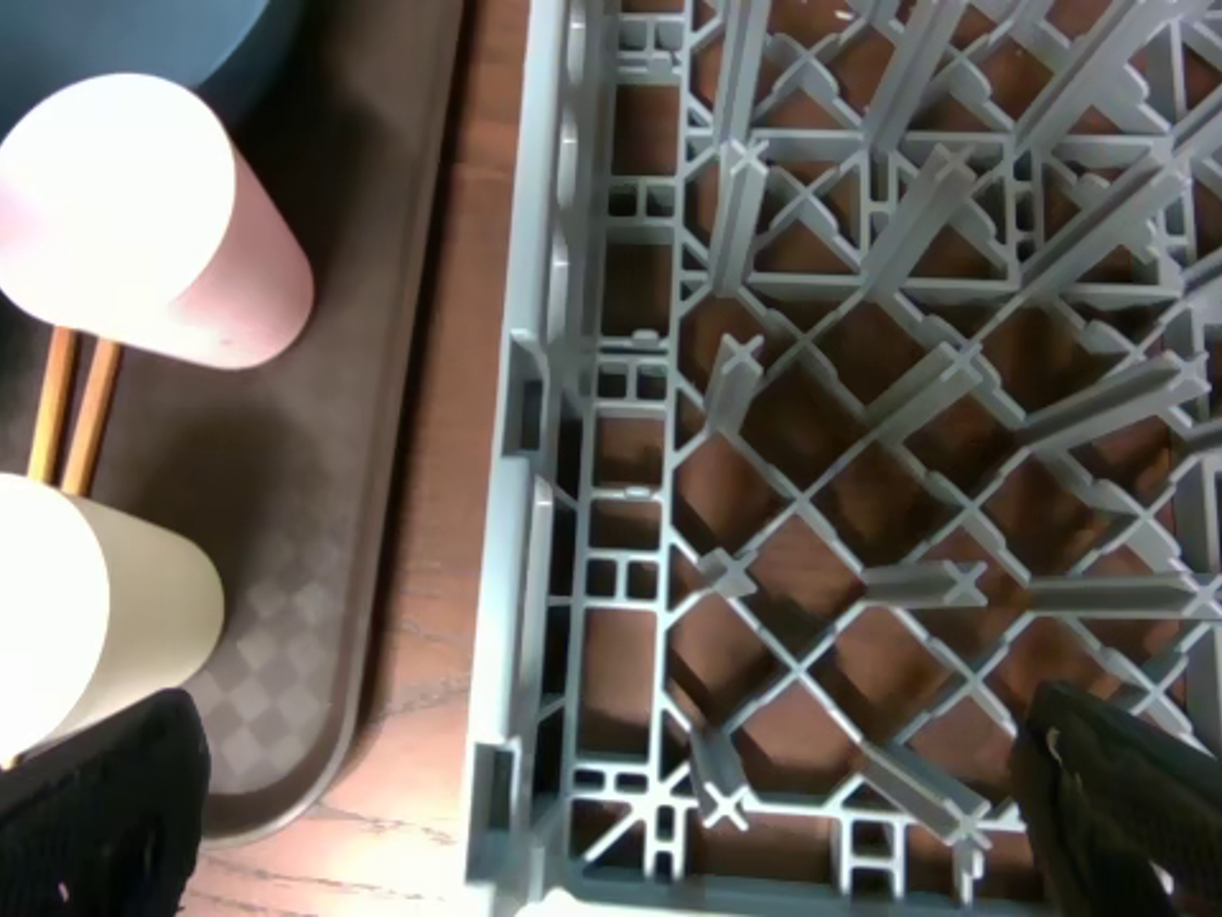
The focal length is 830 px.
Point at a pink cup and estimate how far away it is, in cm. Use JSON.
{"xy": [141, 250], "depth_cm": 23.1}
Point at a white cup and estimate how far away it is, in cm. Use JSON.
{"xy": [29, 610], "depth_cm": 21.7}
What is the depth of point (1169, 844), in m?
0.067
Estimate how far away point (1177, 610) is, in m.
0.257
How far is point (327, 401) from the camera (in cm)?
30.7
